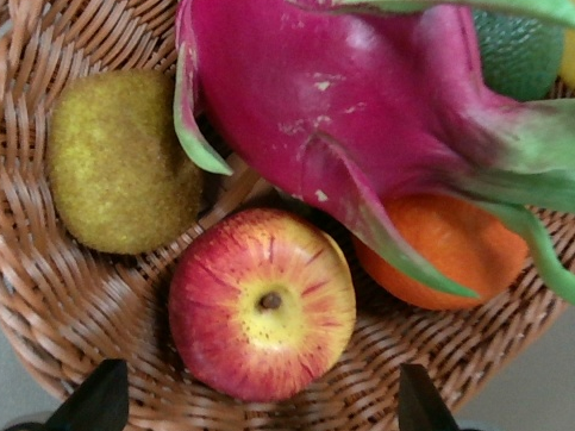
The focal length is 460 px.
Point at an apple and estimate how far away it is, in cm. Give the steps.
Pixel: (261, 300)
Edge pixels: (182, 358), (341, 252)
Size in pixels = √((341 - 182)² + (358 - 252)²) = 191 px
Real size ≈ 6.8 cm
Distance from the camera = focal length · real size / size in pixels = 460 · 6.8 / 191 = 16.4 cm
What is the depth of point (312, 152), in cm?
14.0
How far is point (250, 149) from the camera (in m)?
0.151
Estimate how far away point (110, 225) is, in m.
0.158
